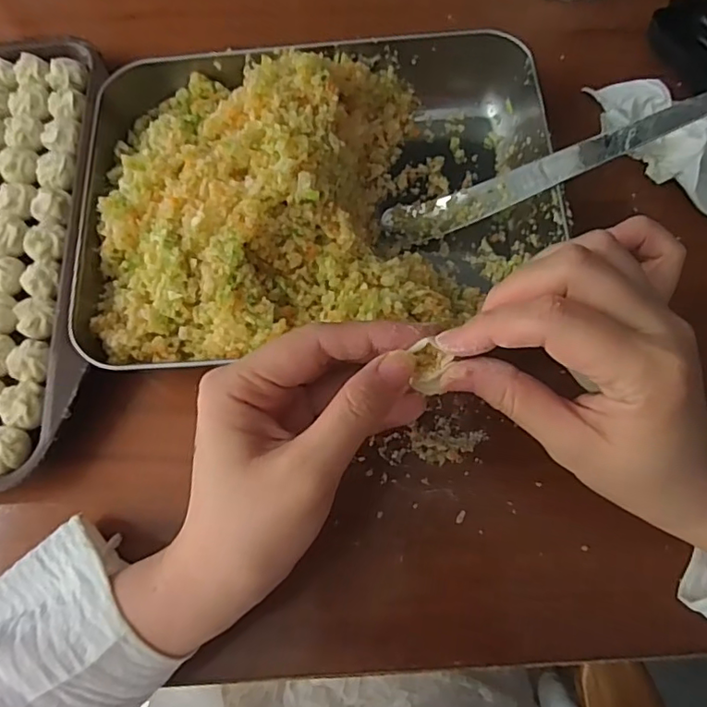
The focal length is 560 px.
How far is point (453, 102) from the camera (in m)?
0.28
